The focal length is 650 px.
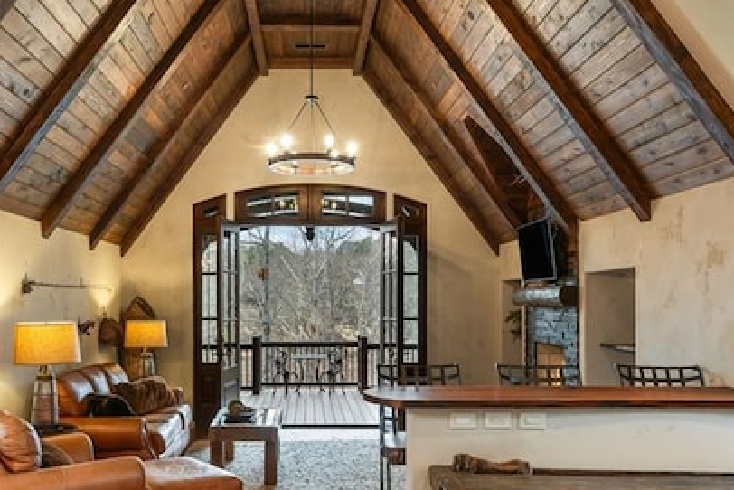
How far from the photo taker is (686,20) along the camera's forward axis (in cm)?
313

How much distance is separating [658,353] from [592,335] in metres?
1.23

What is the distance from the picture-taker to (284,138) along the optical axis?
5.33 m

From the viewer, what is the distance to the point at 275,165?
542 cm

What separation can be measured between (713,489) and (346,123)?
597cm

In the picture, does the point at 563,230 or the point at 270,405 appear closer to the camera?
the point at 563,230

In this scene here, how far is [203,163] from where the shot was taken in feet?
25.4

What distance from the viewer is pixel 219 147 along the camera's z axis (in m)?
7.74

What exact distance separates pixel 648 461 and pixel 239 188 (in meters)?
5.74

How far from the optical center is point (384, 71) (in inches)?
284

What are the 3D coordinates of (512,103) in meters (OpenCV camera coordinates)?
(1.10, -1.07, 5.21)

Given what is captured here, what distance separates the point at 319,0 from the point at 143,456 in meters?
4.24

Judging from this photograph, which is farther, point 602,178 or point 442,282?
point 442,282

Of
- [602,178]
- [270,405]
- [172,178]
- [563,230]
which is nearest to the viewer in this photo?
[602,178]

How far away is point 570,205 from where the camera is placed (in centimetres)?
603

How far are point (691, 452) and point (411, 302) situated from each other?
5000 millimetres

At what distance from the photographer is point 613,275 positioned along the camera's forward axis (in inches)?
234

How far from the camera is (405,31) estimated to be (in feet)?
19.7

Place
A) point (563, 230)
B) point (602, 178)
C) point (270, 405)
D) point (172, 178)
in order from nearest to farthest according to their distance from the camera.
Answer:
point (602, 178) → point (563, 230) → point (172, 178) → point (270, 405)

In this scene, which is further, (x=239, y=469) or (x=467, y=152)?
(x=467, y=152)

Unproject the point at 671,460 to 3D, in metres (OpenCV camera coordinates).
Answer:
(1.41, 1.01, 3.09)

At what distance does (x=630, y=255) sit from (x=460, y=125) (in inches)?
82.9

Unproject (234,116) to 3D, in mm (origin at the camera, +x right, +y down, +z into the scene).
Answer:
(-1588, -1512, 7733)
